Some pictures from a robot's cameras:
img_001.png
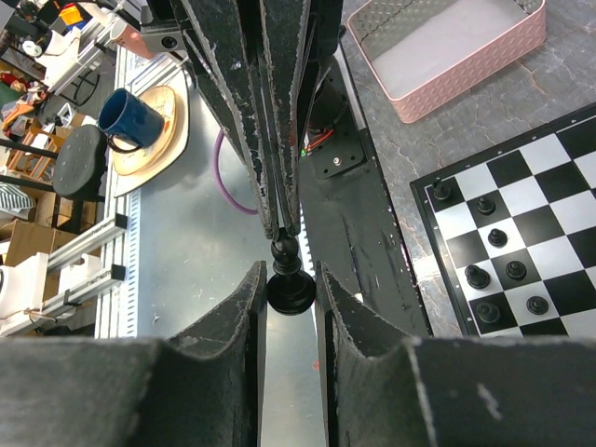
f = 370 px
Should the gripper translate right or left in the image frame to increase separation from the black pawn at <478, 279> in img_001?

left

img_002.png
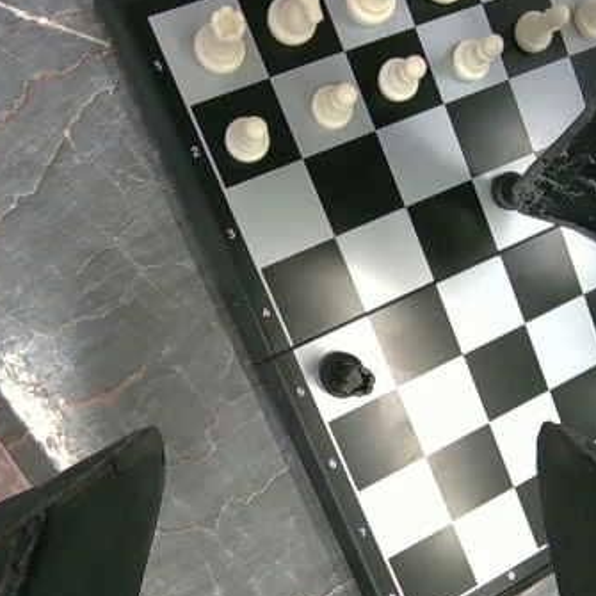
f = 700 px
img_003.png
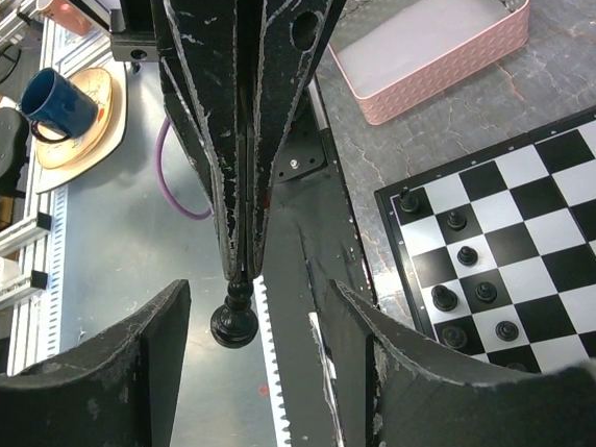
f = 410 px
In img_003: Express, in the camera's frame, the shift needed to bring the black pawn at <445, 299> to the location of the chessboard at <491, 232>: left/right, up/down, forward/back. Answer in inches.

right by 1.8, then up by 2.2, then forward by 0.5

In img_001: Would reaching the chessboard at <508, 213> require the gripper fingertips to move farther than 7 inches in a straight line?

yes

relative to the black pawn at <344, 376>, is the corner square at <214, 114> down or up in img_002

up

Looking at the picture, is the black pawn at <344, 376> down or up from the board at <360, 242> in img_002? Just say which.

down

